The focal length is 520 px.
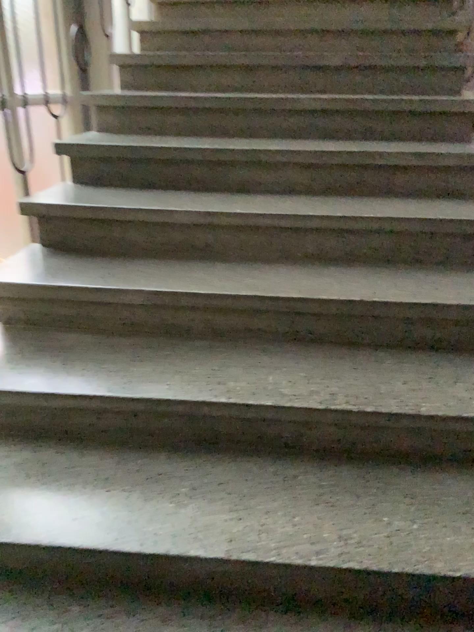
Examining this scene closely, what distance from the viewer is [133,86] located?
8.07 ft

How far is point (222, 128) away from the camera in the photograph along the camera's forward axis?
7.30 ft

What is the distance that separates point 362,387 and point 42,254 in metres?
1.13

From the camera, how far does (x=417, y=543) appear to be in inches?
41.6

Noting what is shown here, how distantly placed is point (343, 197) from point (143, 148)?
0.85m

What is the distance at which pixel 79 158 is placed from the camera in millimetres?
2055

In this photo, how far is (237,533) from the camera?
108 cm

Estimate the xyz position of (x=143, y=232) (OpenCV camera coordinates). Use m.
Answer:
(-0.31, -0.26, 1.75)

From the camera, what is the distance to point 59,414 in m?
1.35

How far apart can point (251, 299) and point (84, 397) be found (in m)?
0.53

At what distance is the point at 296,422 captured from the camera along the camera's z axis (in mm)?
1274

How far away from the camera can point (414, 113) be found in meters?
2.13

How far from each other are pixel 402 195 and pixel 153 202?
0.87 metres

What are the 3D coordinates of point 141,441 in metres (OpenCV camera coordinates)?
(-0.25, 0.34, 1.35)

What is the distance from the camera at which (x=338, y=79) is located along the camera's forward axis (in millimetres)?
2305

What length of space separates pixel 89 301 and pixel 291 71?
59.3 inches

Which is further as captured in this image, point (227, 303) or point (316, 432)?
point (227, 303)

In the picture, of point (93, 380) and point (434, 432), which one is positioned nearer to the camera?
point (434, 432)

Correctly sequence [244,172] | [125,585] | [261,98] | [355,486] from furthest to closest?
[261,98], [244,172], [355,486], [125,585]

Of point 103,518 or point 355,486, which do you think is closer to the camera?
point 103,518

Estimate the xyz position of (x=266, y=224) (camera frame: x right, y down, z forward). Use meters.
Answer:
(0.10, -0.27, 1.70)

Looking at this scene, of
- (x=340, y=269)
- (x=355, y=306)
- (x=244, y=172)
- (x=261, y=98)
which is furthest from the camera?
(x=261, y=98)

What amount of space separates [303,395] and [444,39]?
205 cm
